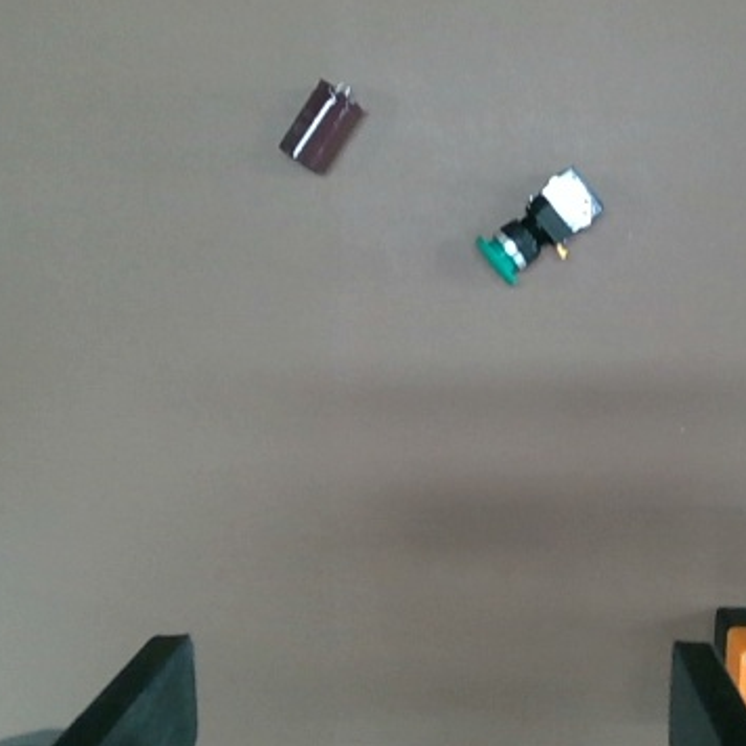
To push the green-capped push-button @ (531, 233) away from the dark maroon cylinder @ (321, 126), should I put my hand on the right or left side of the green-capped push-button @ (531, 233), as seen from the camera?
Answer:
left
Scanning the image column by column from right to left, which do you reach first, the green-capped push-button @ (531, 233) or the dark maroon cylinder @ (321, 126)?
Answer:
the green-capped push-button
